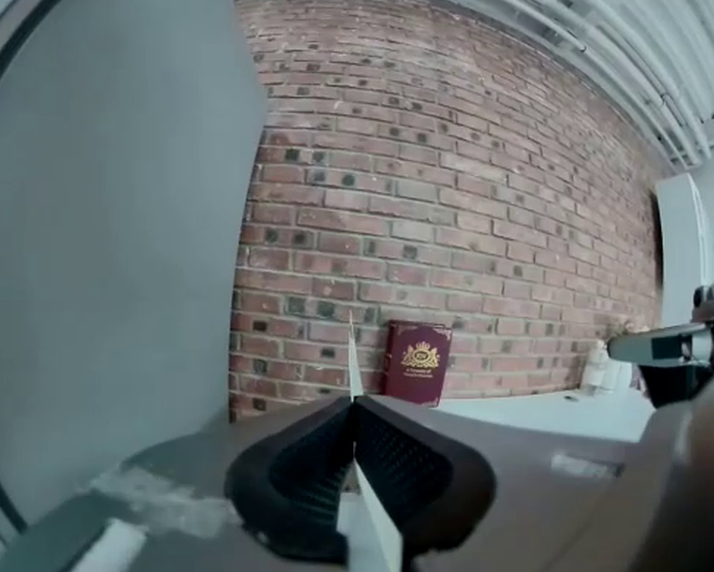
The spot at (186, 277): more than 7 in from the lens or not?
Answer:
Yes.
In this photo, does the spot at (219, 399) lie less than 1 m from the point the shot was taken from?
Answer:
Yes.
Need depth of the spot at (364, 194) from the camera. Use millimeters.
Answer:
556 mm.
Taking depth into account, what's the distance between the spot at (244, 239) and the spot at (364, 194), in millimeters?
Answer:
340 mm.
